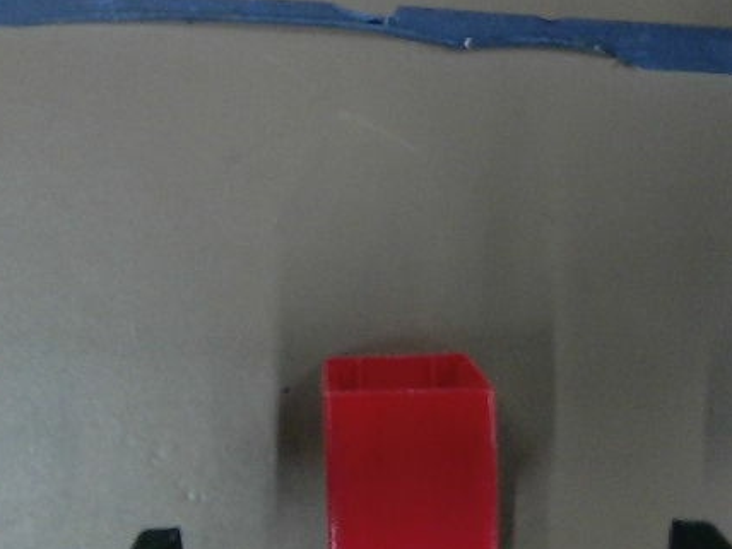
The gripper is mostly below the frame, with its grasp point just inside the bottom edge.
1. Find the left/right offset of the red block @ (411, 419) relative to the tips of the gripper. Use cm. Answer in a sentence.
To line the gripper up with the red block, it needs to move 0.3 cm left.
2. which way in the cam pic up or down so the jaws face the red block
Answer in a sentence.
In the camera picture, the vertical way to aim at the red block is up.
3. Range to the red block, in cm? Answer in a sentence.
The red block is at a depth of 14.3 cm.
